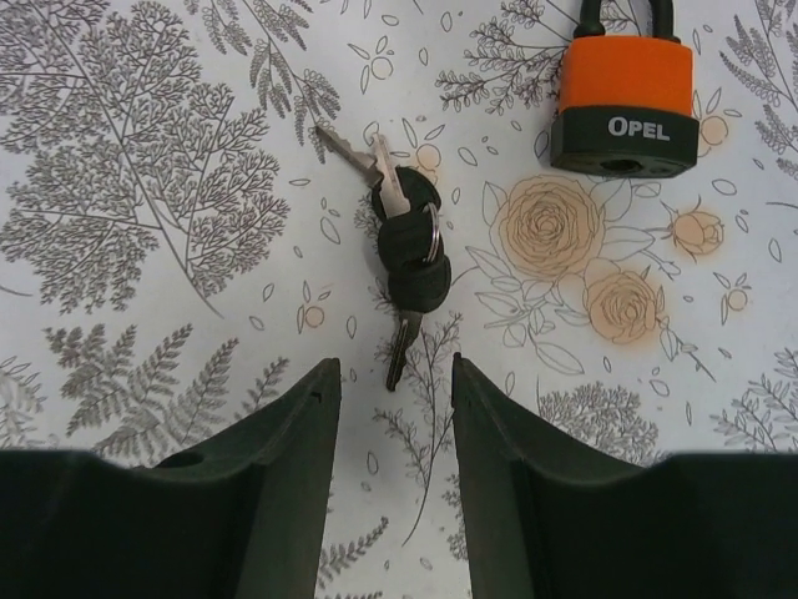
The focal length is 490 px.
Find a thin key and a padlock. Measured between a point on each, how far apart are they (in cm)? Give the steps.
Thin key: pixel (408, 333), depth: about 18.0 cm
Padlock: pixel (625, 124), depth: about 15.6 cm
Gap across the image: about 9.7 cm
Depth gap = 18.0 - 15.6 = 2.4 cm
Straight-line distance = sqrt(gap across the image^2 + depth gap^2) = sqrt(9.7^2 + 2.4^2) = 10.0 cm
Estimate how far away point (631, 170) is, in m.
0.171
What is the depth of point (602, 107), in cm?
15.7
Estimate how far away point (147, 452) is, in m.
0.181
